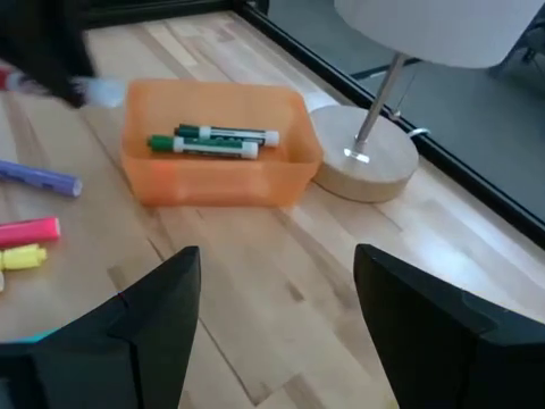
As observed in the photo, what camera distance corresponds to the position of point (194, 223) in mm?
353

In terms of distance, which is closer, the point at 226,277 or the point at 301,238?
the point at 226,277

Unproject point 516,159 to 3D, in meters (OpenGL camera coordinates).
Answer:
(1.336, 0.247, -2.093)

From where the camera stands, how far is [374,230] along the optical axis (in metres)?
0.394

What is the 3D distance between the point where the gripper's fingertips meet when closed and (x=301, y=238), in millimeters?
260

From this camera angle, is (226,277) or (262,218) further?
(262,218)

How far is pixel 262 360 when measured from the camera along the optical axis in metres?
0.281

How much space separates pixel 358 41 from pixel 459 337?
3011mm

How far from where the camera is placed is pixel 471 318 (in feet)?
0.222

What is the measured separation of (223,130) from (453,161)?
0.947 feet

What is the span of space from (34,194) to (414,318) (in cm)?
36.3

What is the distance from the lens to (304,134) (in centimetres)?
39.7

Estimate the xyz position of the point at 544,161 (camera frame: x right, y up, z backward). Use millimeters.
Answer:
(1520, 239, -2139)

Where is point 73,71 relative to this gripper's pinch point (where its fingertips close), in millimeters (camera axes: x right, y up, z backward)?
(-140, 109, -132)

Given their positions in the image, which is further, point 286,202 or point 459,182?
point 459,182

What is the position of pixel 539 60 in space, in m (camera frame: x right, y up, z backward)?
(2.034, 1.096, -2.904)

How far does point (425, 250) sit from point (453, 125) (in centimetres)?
209.1

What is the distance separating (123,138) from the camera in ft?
1.050

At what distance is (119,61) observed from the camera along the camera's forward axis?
50.7cm

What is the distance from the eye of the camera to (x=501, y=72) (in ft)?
9.353

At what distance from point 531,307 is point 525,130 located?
95.13 inches

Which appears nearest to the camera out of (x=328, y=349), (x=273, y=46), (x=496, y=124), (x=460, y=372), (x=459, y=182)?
(x=460, y=372)

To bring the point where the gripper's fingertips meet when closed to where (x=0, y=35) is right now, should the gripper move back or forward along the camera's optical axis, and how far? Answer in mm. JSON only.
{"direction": "forward", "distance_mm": 85}

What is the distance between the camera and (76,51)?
23.7cm

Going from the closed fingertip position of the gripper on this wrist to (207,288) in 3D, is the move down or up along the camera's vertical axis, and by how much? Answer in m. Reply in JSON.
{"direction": "down", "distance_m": 0.053}

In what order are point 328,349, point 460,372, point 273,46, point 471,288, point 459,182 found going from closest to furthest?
point 460,372 < point 328,349 < point 471,288 < point 459,182 < point 273,46

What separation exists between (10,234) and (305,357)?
0.259 meters
